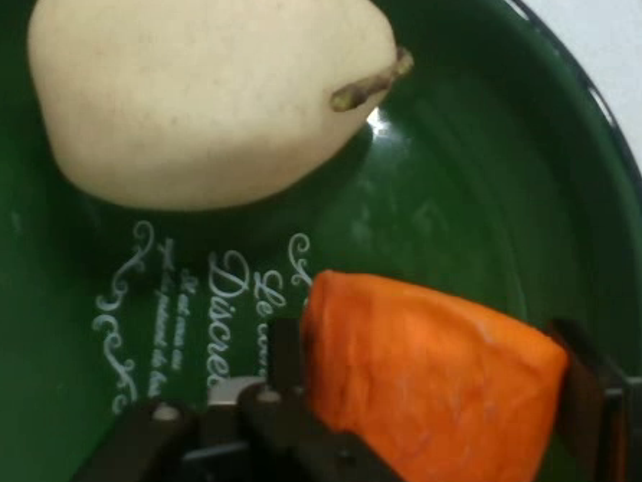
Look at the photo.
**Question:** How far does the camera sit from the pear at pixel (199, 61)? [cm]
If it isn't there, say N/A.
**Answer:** 19.8 cm.

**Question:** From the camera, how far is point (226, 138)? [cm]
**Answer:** Looks like 20.0 cm.

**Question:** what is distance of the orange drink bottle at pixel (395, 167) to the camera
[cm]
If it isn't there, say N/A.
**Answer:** N/A

